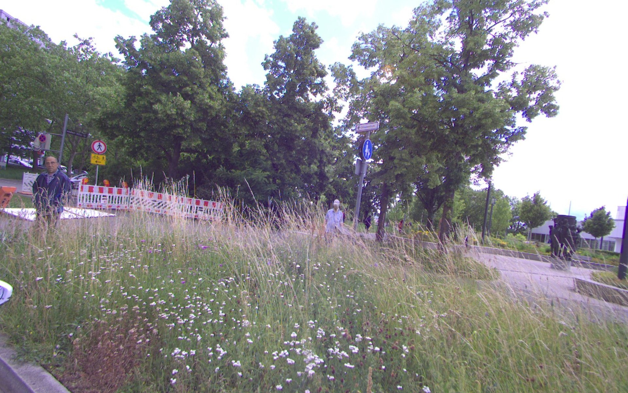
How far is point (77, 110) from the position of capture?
30.1 meters

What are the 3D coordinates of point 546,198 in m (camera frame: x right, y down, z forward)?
(22.40, -0.66, 31.32)

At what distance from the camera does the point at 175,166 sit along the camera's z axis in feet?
60.4

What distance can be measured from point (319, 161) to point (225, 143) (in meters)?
5.39

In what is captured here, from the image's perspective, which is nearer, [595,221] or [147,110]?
[147,110]

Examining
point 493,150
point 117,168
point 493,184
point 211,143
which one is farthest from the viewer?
point 493,184

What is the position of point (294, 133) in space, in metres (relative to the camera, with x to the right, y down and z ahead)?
(-1.15, -3.86, 17.99)

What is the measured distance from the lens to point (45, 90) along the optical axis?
28.4 m

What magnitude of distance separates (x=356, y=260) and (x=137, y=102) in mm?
14957

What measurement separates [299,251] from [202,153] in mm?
15922

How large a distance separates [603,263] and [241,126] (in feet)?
95.7

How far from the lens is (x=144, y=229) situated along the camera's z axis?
504 cm

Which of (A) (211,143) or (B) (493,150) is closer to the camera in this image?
(B) (493,150)

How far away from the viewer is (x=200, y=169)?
1959cm

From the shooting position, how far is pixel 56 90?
28820mm

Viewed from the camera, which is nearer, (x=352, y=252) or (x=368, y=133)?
(x=352, y=252)

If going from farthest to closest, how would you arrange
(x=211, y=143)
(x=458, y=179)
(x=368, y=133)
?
(x=211, y=143), (x=458, y=179), (x=368, y=133)

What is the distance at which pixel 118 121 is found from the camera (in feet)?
51.9

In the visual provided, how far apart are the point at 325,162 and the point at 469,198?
63.2m

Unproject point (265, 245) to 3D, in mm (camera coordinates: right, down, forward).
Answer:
(-911, 714, 5933)

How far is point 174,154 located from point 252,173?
543cm

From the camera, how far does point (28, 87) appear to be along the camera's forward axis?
28.1 m

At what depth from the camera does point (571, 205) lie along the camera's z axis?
154ft
